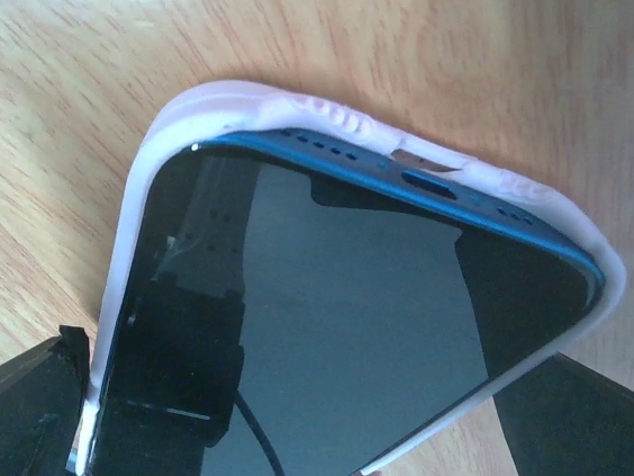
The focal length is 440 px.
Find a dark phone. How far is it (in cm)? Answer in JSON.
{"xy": [315, 276], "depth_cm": 6.7}
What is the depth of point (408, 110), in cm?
6.0
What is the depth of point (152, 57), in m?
0.059
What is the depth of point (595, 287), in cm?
6.5
